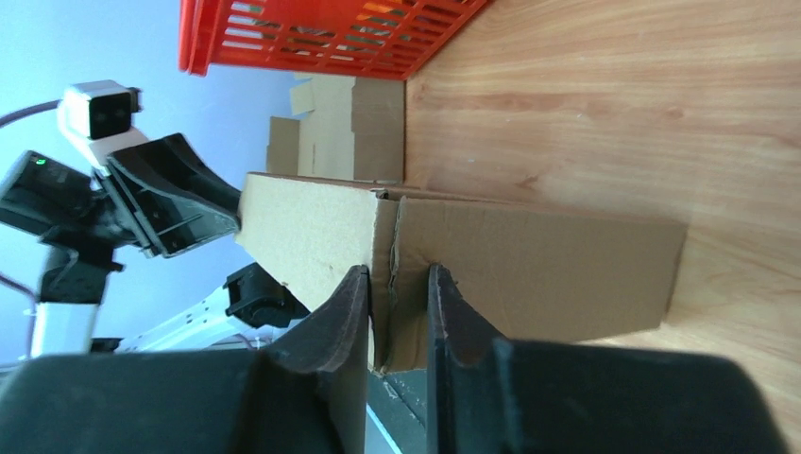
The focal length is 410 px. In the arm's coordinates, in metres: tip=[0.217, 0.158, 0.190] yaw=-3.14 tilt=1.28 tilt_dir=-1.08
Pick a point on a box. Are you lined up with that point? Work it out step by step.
Box: pixel (563, 271)
Going straight down, the gripper lands at: (643, 273)
Offset right in the image: about 0.020 m (measured parallel to the ground, though from here the point appears left of the landing spot)
Offset up in the image: about 0.000 m
Image right, in the arm's axes = (cos(yaw), sin(yaw)) = (cos(-3.14), sin(-3.14)) = (-1.000, -0.002)
Image up, in the arm's axes = (-sin(yaw), cos(yaw)) = (0.002, -1.000)
Move = offset right * image right + offset up * image up = 0.020 * (-1.000, -0.002) + 0.000 * (0.002, -1.000) = (-0.020, 0.000) m
Target = tip + move = (0.217, 0.158) + (-0.020, 0.000) = (0.197, 0.158) m
Distance to move = sqrt((-0.020)^2 + 0.000^2) = 0.02000 m
Lined up (within 0.02 m)? 0.02000 >= 0.02, so no
